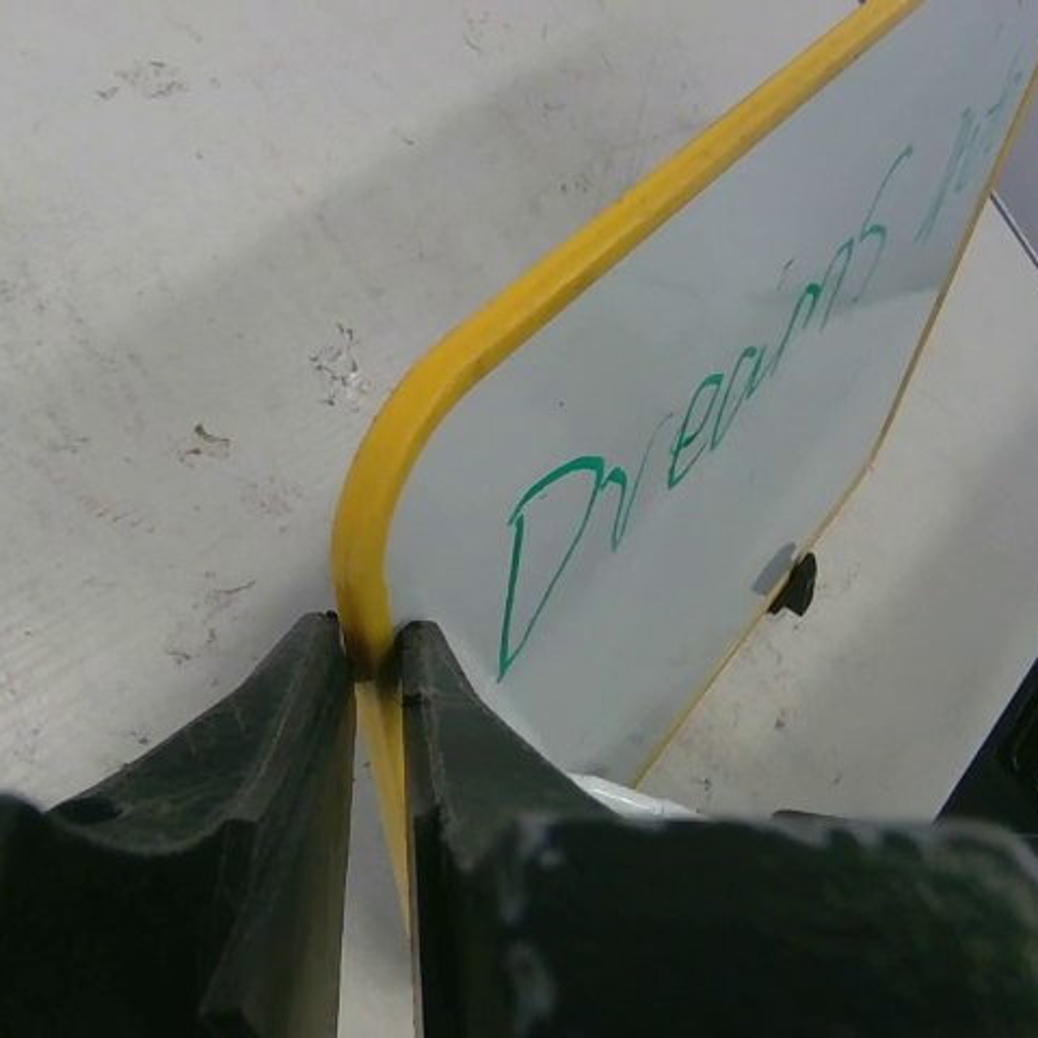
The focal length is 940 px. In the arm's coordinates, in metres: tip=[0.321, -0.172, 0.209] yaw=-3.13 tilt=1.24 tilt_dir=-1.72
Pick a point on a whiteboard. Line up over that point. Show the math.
Whiteboard: at (623, 437)
Where the gripper would land: (144, 740)
Gap right in the picture ≈ 0.051 m
Gap up in the picture ≈ 0.043 m
Picture right, in the arm's axes = (cos(yaw), sin(yaw)) = (cos(-3.13), sin(-3.13)) = (-1.000, -0.012)
Picture up, in the arm's axes = (-sin(yaw), cos(yaw)) = (0.012, -1.000)
Move = gap right × picture right + gap up × picture up = 0.051 × (-1.000, -0.012) + 0.043 × (0.012, -1.000) = (-0.050, -0.044) m
New position = tip + move = (0.321, -0.172) + (-0.050, -0.044) = (0.271, -0.216) m
Length of the move = √((-0.050)² + (-0.044)²) = 0.067 m
Lined up to begin with (within 0.02 m)? 0.067 ≥ 0.02, so no
